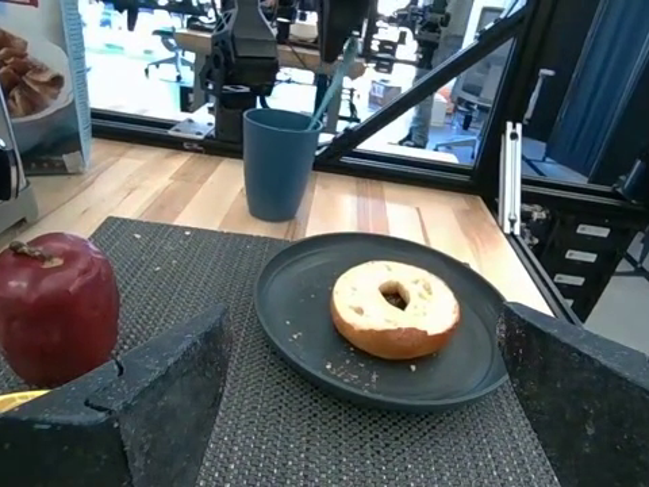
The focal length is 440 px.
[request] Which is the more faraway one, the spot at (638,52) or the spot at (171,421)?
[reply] spot at (638,52)
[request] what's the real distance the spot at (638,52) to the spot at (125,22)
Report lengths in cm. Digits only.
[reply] 389.2
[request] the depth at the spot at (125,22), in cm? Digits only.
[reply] 367.2
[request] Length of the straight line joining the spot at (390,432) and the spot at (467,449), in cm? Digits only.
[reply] 4.6
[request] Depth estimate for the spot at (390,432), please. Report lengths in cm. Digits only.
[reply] 25.6
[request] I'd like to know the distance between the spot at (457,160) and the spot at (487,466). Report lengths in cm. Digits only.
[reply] 58.1
